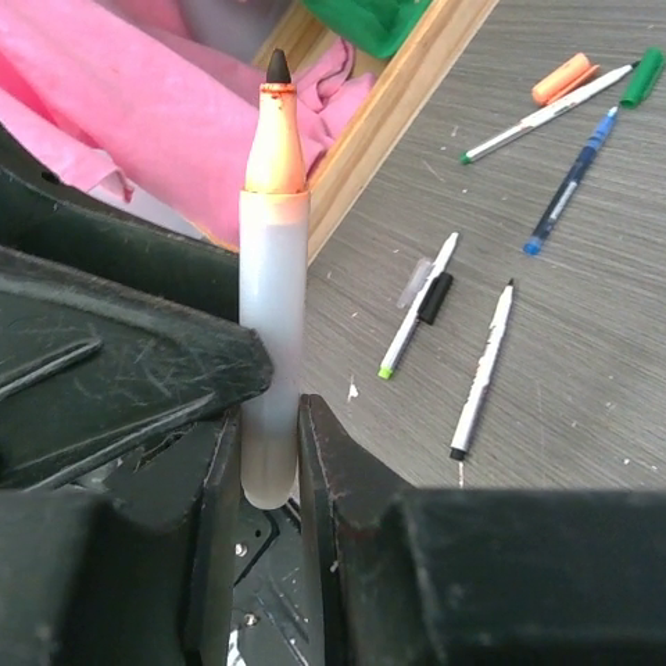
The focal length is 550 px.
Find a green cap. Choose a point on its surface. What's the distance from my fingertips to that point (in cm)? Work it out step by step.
Where the fingertips would meet: pixel (270, 404), depth ~ 14.9 cm
Green cap: pixel (651, 65), depth ~ 37.2 cm
Ahead = object depth - fingertip depth = 37.2 - 14.9 = 22.3 cm
Right of the fingertips ~ 25.9 cm
Down from the fingertips ~ -20.6 cm
Straight-line distance = sqrt(ahead**2 + right**2 + down**2) = sqrt(22.3**2 + 25.9**2 + (-20.6)**2) = 39.9 cm
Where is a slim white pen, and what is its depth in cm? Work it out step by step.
Location: (459, 444)
Edges: (455, 459), (513, 281)
Size in the image = sqrt((513 - 455)**2 + (459 - 281)**2) = 187 px
True size ~ 13.2 cm
Distance = focal length * true size / size in the image = 550 * 13.2 / 187 = 38.8 cm
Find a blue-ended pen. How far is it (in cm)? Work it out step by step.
Location: (545, 225)
Edges: (528, 254), (615, 107)
Size in the image = sqrt((615 - 528)**2 + (254 - 107)**2) = 171 px
True size ~ 12.0 cm
Distance = focal length * true size / size in the image = 550 * 12.0 / 171 = 38.6 cm
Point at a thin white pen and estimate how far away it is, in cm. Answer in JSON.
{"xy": [580, 96], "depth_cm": 40.0}
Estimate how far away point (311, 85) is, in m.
0.571
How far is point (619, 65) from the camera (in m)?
0.397
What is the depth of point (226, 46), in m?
0.619
